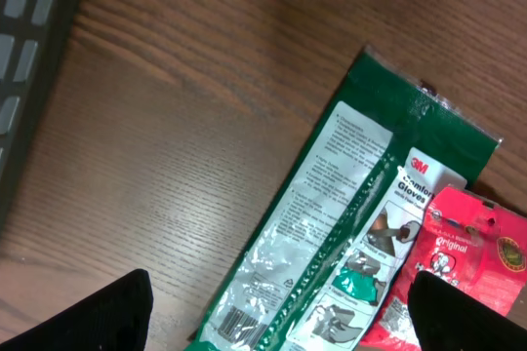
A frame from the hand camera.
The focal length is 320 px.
Question: From the viewpoint of someone facing the lens, which side is the packet at <391, 147> on when compared to the barcode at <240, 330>, right or left?
Options: right | left
Answer: left

Question: In this photo, which edge of the packet at <391, 147> faces toward the barcode: left or right?
Options: right | left
Answer: left

